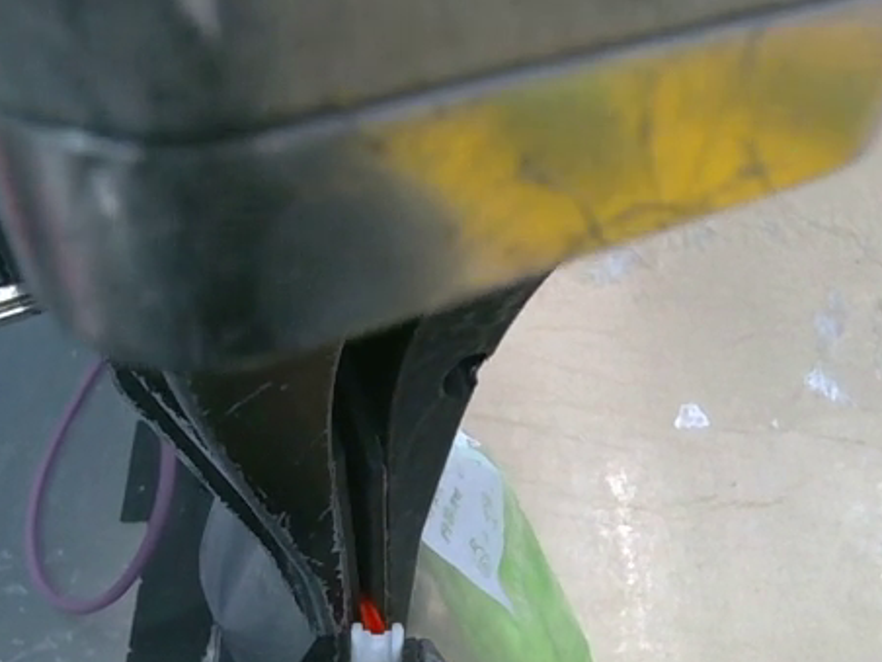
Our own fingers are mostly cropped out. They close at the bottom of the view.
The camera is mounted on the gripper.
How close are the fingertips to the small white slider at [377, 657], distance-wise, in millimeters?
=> 4
